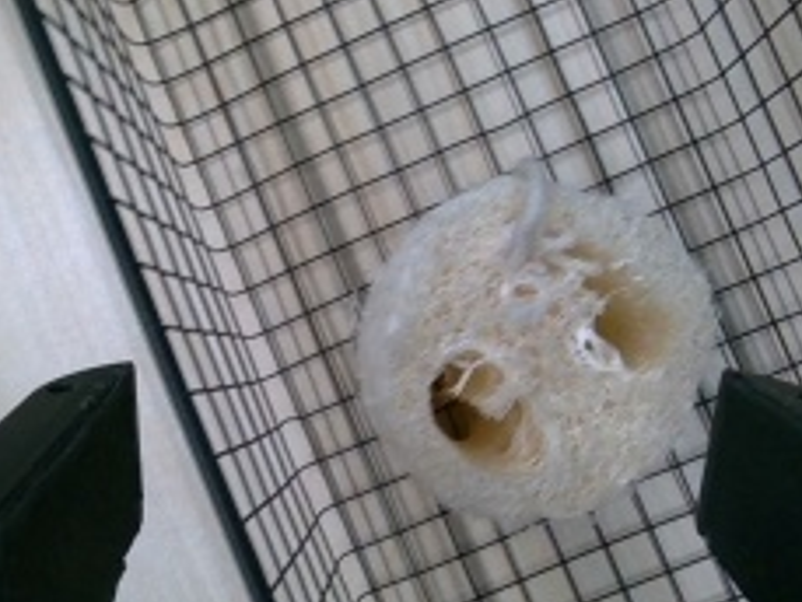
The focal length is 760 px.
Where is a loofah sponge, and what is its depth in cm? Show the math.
Location: (544, 348)
Edge pixels: (381, 438), (687, 255)
Size in pixels = sqrt((687 - 381)^2 + (438 - 255)^2) = 357 px
Real size ≈ 6.0 cm
Depth = focal length * real size / size in pixels = 760 * 6.0 / 357 = 12.8 cm
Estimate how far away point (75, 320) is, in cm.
22.4
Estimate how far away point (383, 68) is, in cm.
21.5
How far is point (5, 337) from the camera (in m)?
0.226
